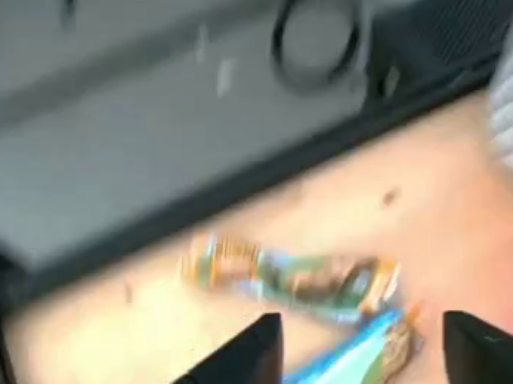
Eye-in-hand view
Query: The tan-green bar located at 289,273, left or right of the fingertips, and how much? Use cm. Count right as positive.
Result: -2.9
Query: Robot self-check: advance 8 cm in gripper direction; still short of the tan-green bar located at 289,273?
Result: Yes
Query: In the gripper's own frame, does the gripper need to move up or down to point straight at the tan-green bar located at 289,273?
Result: down
